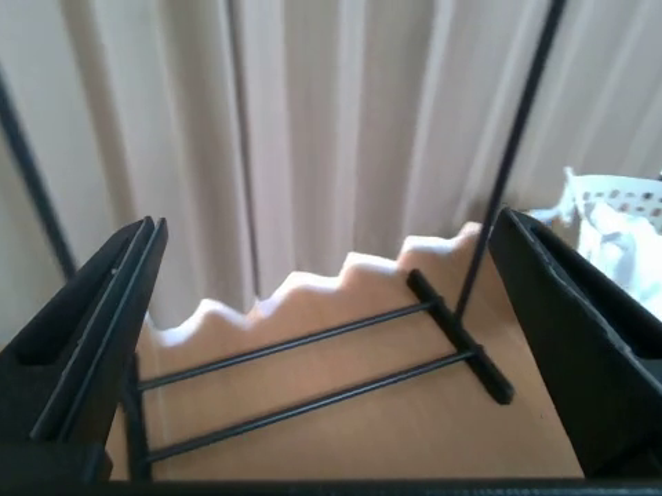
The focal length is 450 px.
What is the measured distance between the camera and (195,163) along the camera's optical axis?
89.7 cm

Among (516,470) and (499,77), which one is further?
(499,77)

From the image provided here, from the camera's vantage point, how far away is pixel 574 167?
142.1cm

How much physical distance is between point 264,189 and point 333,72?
27.8cm

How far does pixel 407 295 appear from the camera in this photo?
125.1 cm

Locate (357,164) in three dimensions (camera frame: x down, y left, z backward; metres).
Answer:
(-0.204, -0.061, -1.107)

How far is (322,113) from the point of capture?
3.083ft

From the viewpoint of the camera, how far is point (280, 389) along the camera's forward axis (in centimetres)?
100.8

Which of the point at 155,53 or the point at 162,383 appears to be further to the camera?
the point at 162,383

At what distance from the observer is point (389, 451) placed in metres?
0.92

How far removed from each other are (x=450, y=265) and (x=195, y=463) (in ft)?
2.84

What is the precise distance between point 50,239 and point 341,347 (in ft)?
2.34

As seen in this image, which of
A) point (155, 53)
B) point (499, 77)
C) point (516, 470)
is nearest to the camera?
point (155, 53)

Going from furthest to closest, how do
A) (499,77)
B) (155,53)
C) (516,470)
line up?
(499,77) > (516,470) > (155,53)

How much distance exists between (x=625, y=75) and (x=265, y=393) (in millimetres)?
1234

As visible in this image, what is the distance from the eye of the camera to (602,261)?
875 mm

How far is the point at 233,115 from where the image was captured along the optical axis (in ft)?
2.73

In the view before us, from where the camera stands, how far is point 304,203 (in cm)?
108.9

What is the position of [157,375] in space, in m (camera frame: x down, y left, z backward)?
(0.297, 0.405, -1.020)

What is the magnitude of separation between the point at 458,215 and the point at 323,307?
49.7 cm

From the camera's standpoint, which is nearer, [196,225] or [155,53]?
[155,53]

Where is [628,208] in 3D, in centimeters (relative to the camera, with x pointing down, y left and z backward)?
(-9.6, -71.9, -115.6)

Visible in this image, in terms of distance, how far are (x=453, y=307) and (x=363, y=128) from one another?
1.735 feet
